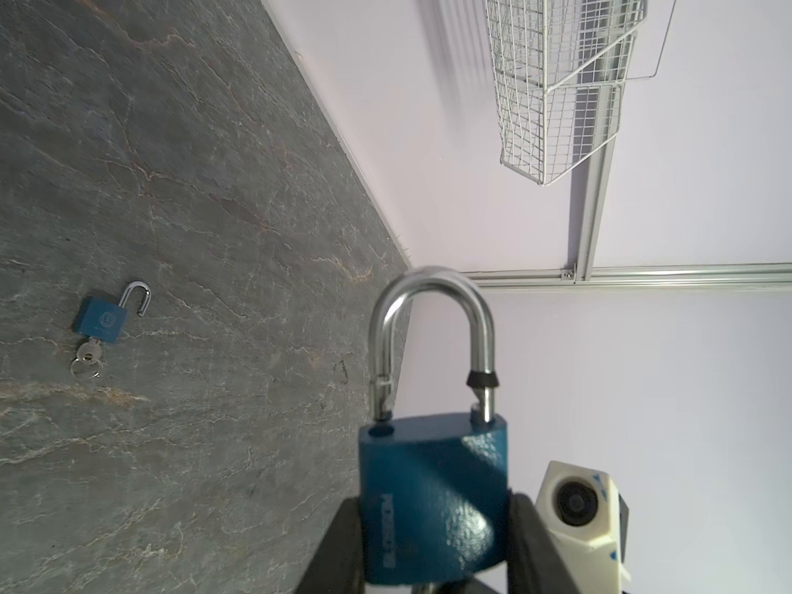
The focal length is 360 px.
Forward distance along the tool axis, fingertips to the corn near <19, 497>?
No corn in view, so I can't say.
How far off is the steel shackle near <433, 278> from the fingertips in each gripper direction?
Shift 2 millimetres right, 60 millimetres up and 10 millimetres forward.
Do you see a blue padlock anywhere?
Yes
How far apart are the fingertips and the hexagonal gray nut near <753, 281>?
I can't see the hexagonal gray nut here.
